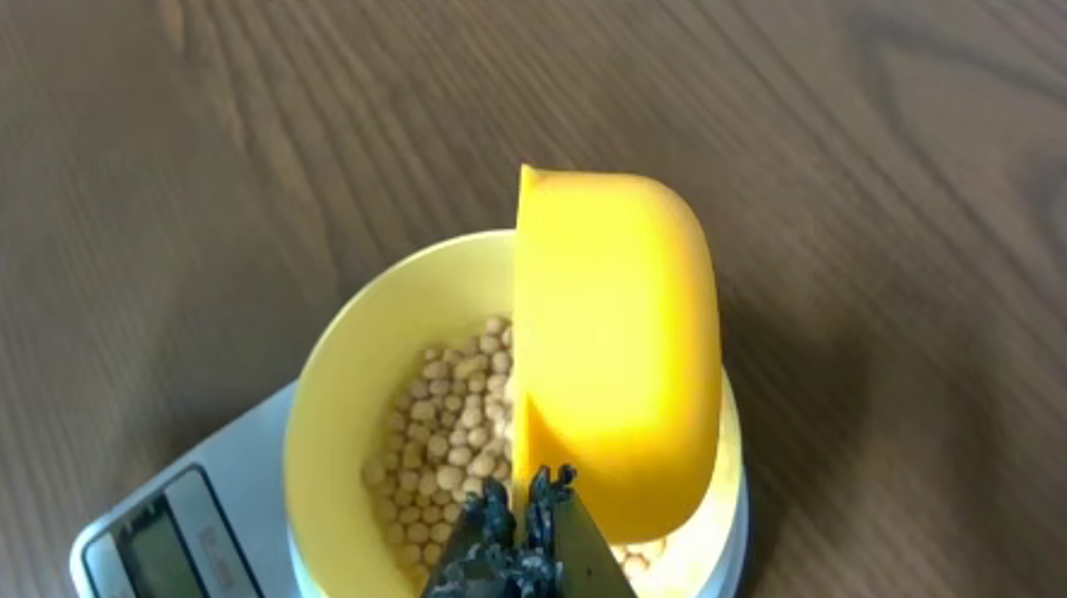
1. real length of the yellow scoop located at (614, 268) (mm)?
Approximately 56 millimeters.
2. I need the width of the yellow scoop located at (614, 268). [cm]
The yellow scoop located at (614, 268): about 3.0 centimeters.
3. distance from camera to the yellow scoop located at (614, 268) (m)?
I'd estimate 0.117 meters.
